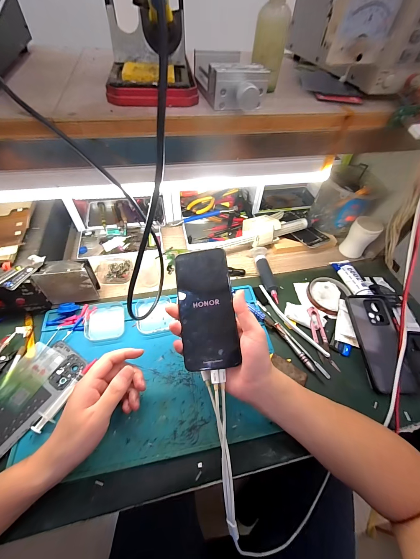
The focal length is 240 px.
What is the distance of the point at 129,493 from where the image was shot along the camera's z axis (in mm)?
284

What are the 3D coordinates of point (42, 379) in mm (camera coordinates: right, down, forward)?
(-243, 146, 344)

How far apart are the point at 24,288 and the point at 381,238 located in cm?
66.7

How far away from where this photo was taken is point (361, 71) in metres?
0.288

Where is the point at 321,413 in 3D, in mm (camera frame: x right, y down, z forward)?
(137, 165, 291)

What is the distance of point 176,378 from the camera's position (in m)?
0.362

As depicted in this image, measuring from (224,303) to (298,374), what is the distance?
0.176 meters

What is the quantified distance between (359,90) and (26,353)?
589 millimetres

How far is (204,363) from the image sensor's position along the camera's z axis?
0.302 meters

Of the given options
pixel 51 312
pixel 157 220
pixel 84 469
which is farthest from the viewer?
pixel 157 220

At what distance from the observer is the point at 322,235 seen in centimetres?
54.8

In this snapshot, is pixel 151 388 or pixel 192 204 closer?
pixel 151 388

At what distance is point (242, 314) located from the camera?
0.989ft

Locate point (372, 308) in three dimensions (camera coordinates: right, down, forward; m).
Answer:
(0.301, 0.054, 0.439)

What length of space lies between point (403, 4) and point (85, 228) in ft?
1.924

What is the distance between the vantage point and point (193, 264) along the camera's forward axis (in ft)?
1.086

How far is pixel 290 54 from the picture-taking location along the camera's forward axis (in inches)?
16.23

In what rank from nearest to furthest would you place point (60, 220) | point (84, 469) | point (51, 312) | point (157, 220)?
point (84, 469), point (51, 312), point (60, 220), point (157, 220)

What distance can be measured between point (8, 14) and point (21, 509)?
598 mm

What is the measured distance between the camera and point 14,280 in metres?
0.350

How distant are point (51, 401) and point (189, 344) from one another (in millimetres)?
212

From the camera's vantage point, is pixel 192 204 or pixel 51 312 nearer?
pixel 51 312

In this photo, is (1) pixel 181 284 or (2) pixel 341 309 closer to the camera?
(1) pixel 181 284
